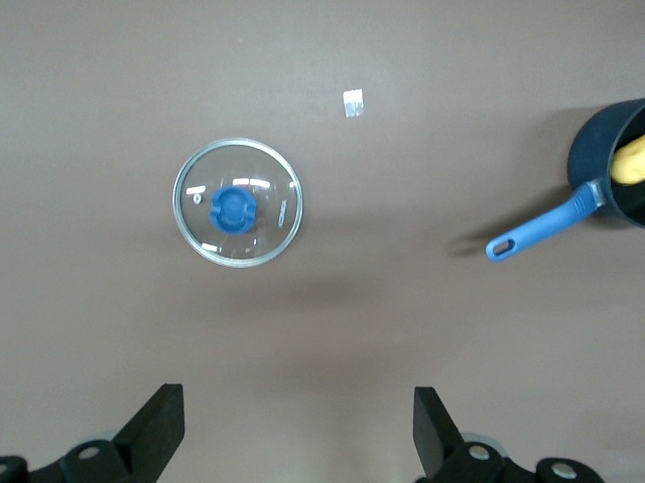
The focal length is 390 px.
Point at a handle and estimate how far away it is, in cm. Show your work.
Position in the image: (588, 198)
Edge pixels: (489, 259), (600, 191)
Apparent size = sqrt((600 - 489)^2 + (259 - 191)^2) = 130 px
Physical size: about 17.1 cm
Distance = focal length * physical size / apparent size = 390 * 17.1 / 130 = 51.3 cm
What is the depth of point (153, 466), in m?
0.123
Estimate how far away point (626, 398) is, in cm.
64.1
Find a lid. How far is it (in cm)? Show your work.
Position in the image: (238, 191)
Edge pixels: (237, 138), (237, 267)
Apparent size = 267 - 138 = 129 px
Physical size: about 17.4 cm
Distance = focal length * physical size / apparent size = 390 * 17.4 / 129 = 52.6 cm
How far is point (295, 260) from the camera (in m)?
0.552
